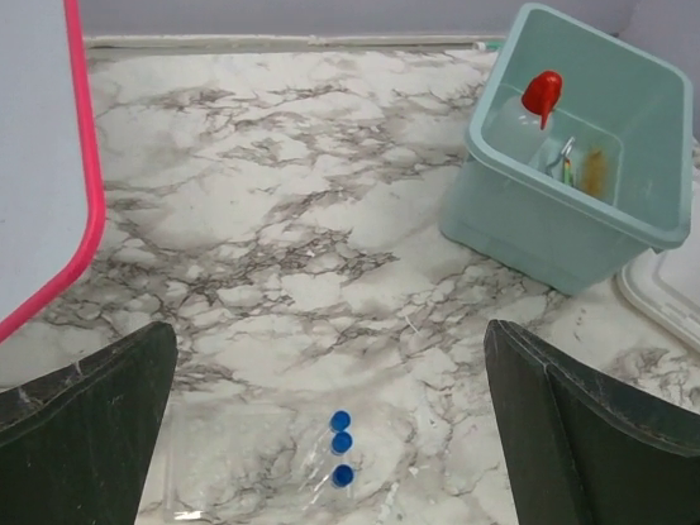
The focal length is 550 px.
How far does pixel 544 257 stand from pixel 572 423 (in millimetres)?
485

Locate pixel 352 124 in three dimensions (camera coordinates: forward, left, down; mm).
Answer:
(658, -3, -165)

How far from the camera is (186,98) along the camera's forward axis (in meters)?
0.621

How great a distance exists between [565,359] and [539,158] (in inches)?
25.07

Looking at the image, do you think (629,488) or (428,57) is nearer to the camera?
(629,488)

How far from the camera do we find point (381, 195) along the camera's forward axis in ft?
1.991

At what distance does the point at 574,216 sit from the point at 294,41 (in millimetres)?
442

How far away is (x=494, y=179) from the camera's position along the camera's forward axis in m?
0.486

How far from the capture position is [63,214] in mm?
239

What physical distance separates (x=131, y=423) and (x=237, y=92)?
58.3 cm

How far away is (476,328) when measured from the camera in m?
0.539

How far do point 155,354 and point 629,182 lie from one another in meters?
0.624

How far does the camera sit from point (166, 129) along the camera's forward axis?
0.590 metres

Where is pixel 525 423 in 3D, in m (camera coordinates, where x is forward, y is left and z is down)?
(0.114, -0.037, 0.034)

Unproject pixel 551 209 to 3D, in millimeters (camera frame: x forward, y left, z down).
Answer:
(486, -180, -47)

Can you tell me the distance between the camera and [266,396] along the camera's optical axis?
45.6cm

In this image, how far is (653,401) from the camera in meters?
0.088

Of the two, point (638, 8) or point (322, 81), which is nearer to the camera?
point (322, 81)

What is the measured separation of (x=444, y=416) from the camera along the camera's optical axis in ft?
1.581

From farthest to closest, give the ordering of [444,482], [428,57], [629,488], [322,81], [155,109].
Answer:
[428,57]
[322,81]
[155,109]
[444,482]
[629,488]

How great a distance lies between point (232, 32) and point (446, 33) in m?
0.319

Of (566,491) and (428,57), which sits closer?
(566,491)

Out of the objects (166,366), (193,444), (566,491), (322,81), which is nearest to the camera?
(566,491)
